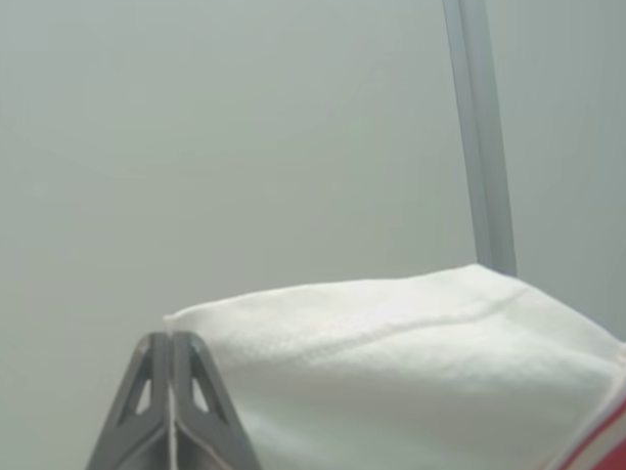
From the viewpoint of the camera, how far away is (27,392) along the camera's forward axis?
40.1 centimetres

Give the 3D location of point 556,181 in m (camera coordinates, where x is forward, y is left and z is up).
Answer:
(0.701, -0.282, 0.059)

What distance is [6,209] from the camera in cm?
40.2

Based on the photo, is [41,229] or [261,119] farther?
[261,119]

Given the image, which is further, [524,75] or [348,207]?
[524,75]

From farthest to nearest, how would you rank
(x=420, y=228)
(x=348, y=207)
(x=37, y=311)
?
(x=420, y=228), (x=348, y=207), (x=37, y=311)

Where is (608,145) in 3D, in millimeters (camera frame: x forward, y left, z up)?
(733, -350, 103)

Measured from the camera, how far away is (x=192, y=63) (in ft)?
1.573

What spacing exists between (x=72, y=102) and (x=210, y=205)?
0.511ft

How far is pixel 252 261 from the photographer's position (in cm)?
51.0

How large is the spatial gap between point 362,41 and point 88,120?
0.968ft

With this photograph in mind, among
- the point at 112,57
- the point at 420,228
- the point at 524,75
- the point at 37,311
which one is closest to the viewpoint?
the point at 37,311

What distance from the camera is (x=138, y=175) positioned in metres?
0.454

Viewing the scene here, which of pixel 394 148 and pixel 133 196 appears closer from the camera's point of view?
pixel 133 196

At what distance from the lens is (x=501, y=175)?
67.8 centimetres

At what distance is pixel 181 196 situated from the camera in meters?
0.476

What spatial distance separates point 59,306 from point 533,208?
55.7 cm

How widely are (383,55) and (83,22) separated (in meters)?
0.308

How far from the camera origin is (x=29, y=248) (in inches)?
16.02

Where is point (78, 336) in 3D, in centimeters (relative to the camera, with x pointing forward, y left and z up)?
(42.4, 21.2, -9.1)

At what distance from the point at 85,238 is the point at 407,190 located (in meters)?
0.350

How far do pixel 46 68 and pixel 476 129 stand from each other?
0.477 meters

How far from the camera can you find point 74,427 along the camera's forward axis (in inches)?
16.52
